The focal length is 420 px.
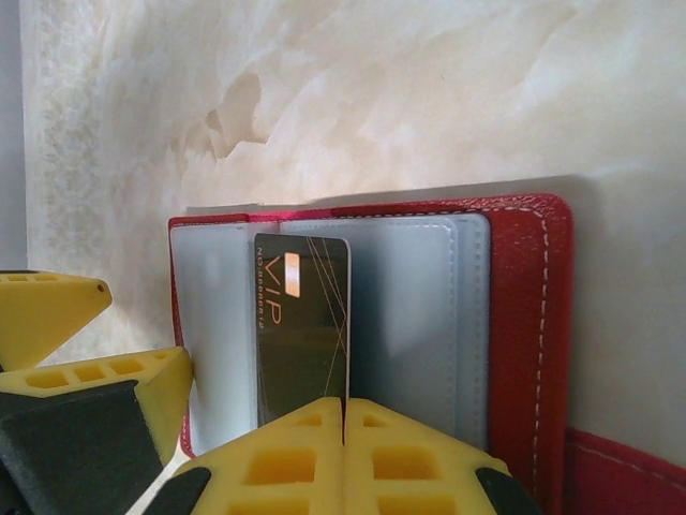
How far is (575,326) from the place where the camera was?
0.07 meters

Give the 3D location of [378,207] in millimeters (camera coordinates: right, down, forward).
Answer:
(9, -13, 101)

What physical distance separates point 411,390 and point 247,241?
0.233ft

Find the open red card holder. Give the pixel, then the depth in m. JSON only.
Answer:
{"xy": [524, 322], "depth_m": 0.075}

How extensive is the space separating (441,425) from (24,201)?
66.9 cm

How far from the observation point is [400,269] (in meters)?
0.09

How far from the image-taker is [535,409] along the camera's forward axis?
74mm

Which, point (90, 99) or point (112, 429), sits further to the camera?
point (90, 99)

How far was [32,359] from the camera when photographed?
215 millimetres

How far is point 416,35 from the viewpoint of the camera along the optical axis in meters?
0.10

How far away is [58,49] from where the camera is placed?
1.194 feet

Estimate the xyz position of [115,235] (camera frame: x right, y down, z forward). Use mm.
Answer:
(-143, -17, 262)

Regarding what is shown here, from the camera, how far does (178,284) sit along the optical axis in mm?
174

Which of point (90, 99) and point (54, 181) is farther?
point (54, 181)

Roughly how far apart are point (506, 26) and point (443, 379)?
0.07 meters

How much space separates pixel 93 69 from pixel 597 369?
33.9 centimetres

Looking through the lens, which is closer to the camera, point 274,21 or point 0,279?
point 274,21

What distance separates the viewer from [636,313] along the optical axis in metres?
0.07
